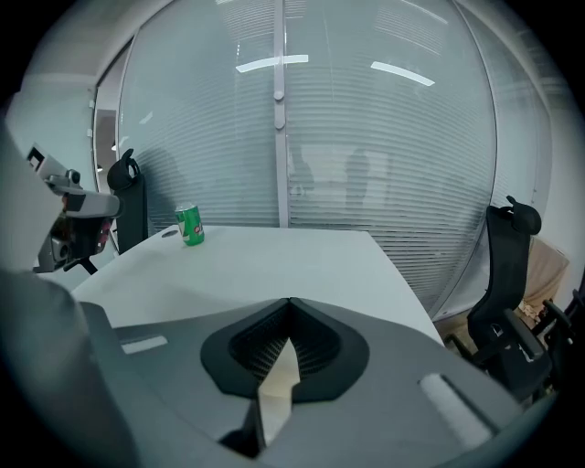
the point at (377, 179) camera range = 15.7in
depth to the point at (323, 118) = 13.7in
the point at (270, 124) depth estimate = 15.0in
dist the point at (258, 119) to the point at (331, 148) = 10.3in
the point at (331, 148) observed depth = 15.1in
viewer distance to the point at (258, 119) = 14.9in
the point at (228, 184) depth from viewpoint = 19.1in
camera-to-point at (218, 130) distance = 15.9in
